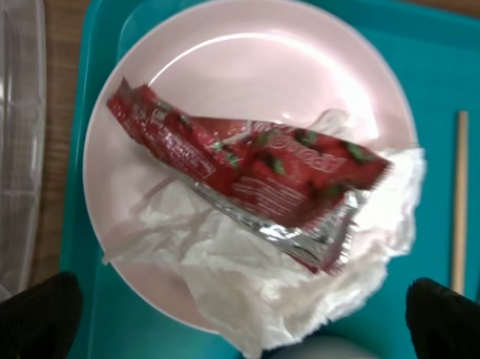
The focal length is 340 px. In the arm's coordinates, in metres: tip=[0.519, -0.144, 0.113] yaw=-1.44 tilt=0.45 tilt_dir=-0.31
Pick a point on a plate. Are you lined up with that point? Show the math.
Plate: at (255, 58)
Going straight down, the gripper lands at: (215, 236)
Gap right in the image ≈ 0.028 m
Gap up in the image ≈ 0.094 m
Image right, in the arm's axes = (cos(yaw), sin(yaw)) = (cos(-1.44), sin(-1.44)) = (0.130, -0.991)
Image up, in the arm's axes = (-sin(yaw), cos(yaw)) = (0.991, 0.130)
Move = gap right × image right + gap up × image up = 0.028 × (0.130, -0.991) + 0.094 × (0.991, 0.130) = (0.097, -0.016) m
New position = tip + move = (0.519, -0.144) + (0.097, -0.016) = (0.616, -0.160) m
Length of the move = √(0.097² + (-0.016)²) = 0.098 m
Lined up (within 0.02 m)? 0.098 ≥ 0.02, so no
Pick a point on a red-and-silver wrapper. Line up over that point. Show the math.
Red-and-silver wrapper: at (285, 176)
Going straight down, the gripper lands at: (215, 236)
Gap right in the image ≈ 0.027 m
Gap up in the image ≈ 0.030 m
Image right, in the arm's axes = (cos(yaw), sin(yaw)) = (cos(-1.44), sin(-1.44)) = (0.130, -0.991)
Image up, in the arm's axes = (-sin(yaw), cos(yaw)) = (0.991, 0.130)
Move = gap right × image right + gap up × image up = 0.027 × (0.130, -0.991) + 0.030 × (0.991, 0.130) = (0.033, -0.023) m
New position = tip + move = (0.519, -0.144) + (0.033, -0.023) = (0.552, -0.167) m
Length of the move = √(0.033² + (-0.023)²) = 0.040 m
Lined up before moving (within 0.02 m)? 0.040 ≥ 0.02, so no
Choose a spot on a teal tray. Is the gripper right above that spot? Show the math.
Teal tray: at (472, 65)
Going straight down, the gripper lands at: (215, 236)
Gap right in the image ≈ 0.179 m
Gap up in the image ≈ 0.101 m
Image right, in the arm's axes = (cos(yaw), sin(yaw)) = (cos(-1.44), sin(-1.44)) = (0.130, -0.991)
Image up, in the arm's axes = (-sin(yaw), cos(yaw)) = (0.991, 0.130)
Move = gap right × image right + gap up × image up = 0.179 × (0.130, -0.991) + 0.101 × (0.991, 0.130) = (0.123, -0.164) m
New position = tip + move = (0.519, -0.144) + (0.123, -0.164) = (0.642, -0.308) m
Length of the move = √(0.123² + (-0.164)²) = 0.205 m
Lined up (within 0.02 m)? 0.205 ≥ 0.02, so no
